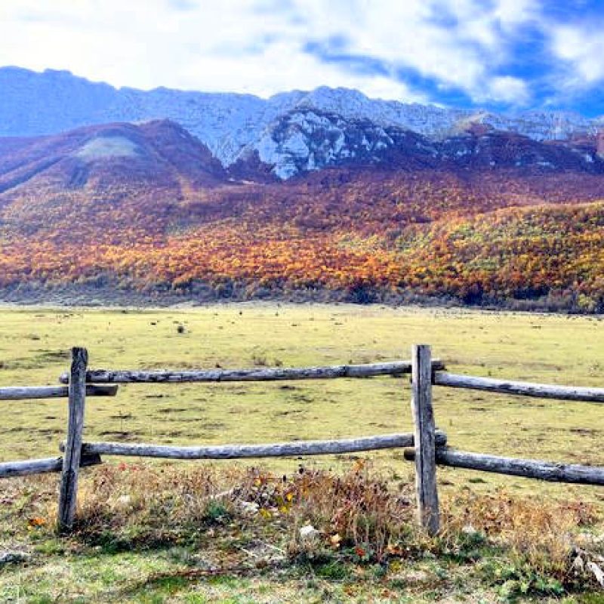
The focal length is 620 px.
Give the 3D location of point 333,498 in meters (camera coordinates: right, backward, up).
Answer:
(0.32, -6.36, -2.03)

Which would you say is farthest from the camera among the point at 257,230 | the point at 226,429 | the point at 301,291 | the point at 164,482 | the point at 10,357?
the point at 257,230

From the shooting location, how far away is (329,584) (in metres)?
5.32

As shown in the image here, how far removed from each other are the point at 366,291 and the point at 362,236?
66.7 feet

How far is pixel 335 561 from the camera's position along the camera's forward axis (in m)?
5.66

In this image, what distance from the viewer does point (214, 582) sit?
5.32 m

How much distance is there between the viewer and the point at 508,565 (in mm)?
5578

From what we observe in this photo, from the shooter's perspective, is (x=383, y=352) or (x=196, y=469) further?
(x=383, y=352)

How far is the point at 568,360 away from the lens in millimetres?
22734

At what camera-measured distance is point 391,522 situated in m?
6.07

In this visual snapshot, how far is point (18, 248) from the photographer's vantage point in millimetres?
65562

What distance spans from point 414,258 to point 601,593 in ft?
182

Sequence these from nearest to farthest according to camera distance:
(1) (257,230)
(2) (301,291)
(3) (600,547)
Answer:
(3) (600,547) < (2) (301,291) < (1) (257,230)

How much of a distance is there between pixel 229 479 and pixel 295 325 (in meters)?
25.7

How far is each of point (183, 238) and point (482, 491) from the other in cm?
6397

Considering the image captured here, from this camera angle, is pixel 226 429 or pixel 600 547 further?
pixel 226 429

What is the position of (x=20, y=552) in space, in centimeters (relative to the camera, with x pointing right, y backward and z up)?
(-263, -577, -234)

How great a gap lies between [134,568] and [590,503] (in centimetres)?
624

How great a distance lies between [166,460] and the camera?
1025cm

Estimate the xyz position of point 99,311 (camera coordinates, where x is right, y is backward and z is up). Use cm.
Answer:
(-1415, -4309, -66)

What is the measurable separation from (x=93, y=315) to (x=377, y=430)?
95.5ft

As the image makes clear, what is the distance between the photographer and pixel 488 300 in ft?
161

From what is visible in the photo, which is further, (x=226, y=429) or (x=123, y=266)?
(x=123, y=266)
